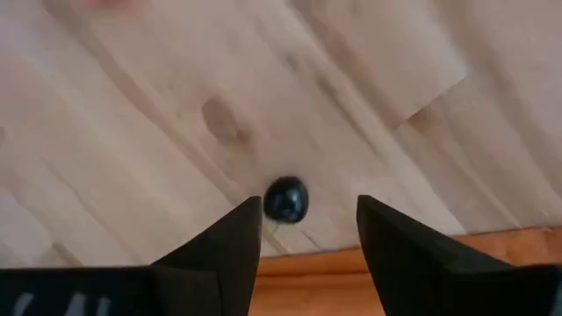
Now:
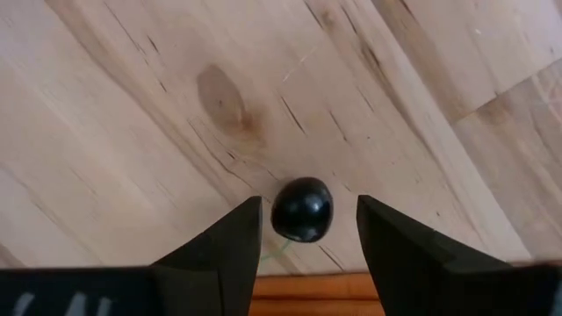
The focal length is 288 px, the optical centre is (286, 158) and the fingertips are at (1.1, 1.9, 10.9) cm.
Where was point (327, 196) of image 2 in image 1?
[304, 190]
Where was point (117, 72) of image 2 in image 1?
[144, 107]
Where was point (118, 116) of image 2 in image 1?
[146, 139]
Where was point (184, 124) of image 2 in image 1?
[194, 142]
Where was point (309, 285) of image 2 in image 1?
[297, 263]
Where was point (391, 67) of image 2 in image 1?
[343, 93]
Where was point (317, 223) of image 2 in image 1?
[297, 211]
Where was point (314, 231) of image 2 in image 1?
[296, 218]
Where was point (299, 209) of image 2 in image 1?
[282, 200]
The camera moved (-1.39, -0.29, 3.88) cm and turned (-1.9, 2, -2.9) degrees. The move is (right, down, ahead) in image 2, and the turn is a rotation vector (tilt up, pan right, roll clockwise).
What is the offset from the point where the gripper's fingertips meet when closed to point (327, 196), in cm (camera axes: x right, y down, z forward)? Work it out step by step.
Match in image 1: (304, 190)
Lens distortion: small
With the camera's turn undone = (304, 190) rotated by (1.9, -2, 2.9) degrees = (292, 181)
Shift in x = 292 - 327 = -35 px
Pixels from centre = 292 - 286 = 6 px
Depth = (focal length * move right - pixels from centre * move ahead) / shift = (288 * (-1.39) - 6 * 3.88) / (-35) = (-400.32 - 23.28) / (-35) = -423.6 / (-35) = 12.1 cm
Right of the camera = (x - centre x) * depth / focal length = (327 - 286) * 12.1 / 288 = 1.7 cm
Down from the camera = (y - centre y) * depth / focal length = (196 - 158) * 12.1 / 288 = 1.6 cm
From the fingertips = (right, down, depth) - fingertips = (1.7, 1.6, 12.1) - (1.1, 1.9, 10.9) = (0.6, -0.3, 1.2) cm
Would the fingertips close on that exact spot? maybe
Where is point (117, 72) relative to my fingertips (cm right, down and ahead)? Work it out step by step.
Match in image 1: (144, 107)
Lens distortion: small
With the camera's turn undone = (144, 107) rotated by (1.9, -2, 2.9) degrees = (133, 88)
Shift in x = 133 - 117 = 16 px
Pixels from centre = 133 - 286 = -153 px
Depth = (focal length * move right - pixels from centre * move ahead) / shift = (288 * (-1.39) - (-153) * 3.88) / 16 = (-400.32 - (-593.64)) / 16 = 193.32 / 16 = 12.1 cm
Right of the camera = (x - centre x) * depth / focal length = (117 - 286) * 12.1 / 288 = -7.1 cm
Down from the camera = (y - centre y) * depth / focal length = (72 - 158) * 12.1 / 288 = -3.6 cm
From the fingertips = (right, down, depth) - fingertips = (-7.1, -3.6, 12.1) - (1.1, 1.9, 10.9) = (-8.2, -5.5, 1.2) cm
Would the fingertips close on that exact spot? no
